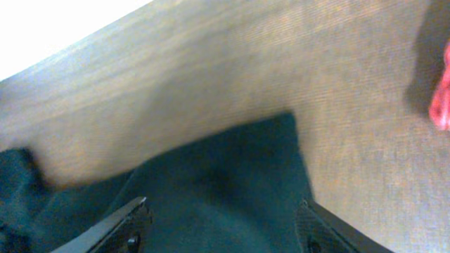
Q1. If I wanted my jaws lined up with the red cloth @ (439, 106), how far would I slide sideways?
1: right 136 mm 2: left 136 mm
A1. 1

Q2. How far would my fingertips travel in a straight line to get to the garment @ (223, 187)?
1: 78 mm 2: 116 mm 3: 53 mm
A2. 2

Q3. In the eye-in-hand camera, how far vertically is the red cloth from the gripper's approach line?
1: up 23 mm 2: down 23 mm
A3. 1

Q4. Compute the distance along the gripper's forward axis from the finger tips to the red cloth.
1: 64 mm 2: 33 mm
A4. 1

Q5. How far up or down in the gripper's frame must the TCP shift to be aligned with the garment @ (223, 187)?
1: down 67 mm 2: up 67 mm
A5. 1

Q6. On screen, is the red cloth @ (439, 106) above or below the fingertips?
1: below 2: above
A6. 2

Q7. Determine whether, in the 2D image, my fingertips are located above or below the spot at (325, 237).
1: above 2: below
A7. 1

